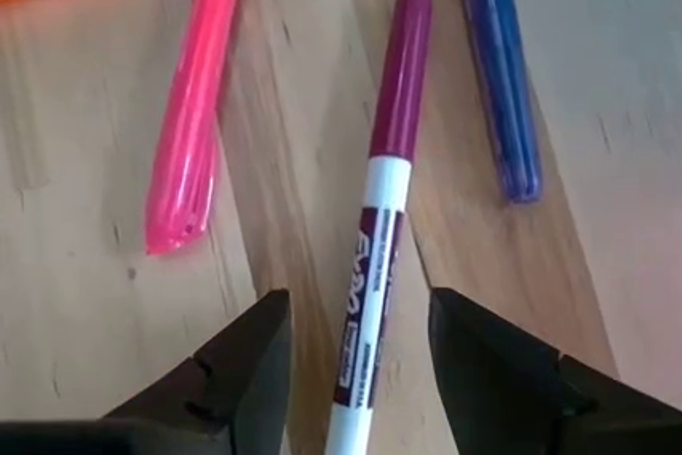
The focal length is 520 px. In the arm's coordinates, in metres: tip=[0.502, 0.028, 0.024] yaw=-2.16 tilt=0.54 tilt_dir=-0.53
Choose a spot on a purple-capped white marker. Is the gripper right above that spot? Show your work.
Purple-capped white marker: at (374, 221)
Where the gripper would land: (362, 308)
Error right in the picture ≈ 0.003 m
Error up in the picture ≈ 0.021 m
Picture right, in the arm's axes = (cos(yaw), sin(yaw)) = (cos(-2.16), sin(-2.16)) = (-0.556, -0.831)
Picture up, in the arm's axes = (-sin(yaw), cos(yaw)) = (0.831, -0.556)
Move = error right × picture right + error up × picture up = 0.003 × (-0.556, -0.831) + 0.021 × (0.831, -0.556) = (0.016, -0.014) m
Goal = tip + move = (0.502, 0.028) + (0.016, -0.014) = (0.518, 0.014) m
Distance to move = √(0.016² + (-0.014)²) = 0.021 m
Lined up (within 0.02 m)? 0.021 ≥ 0.02, so no
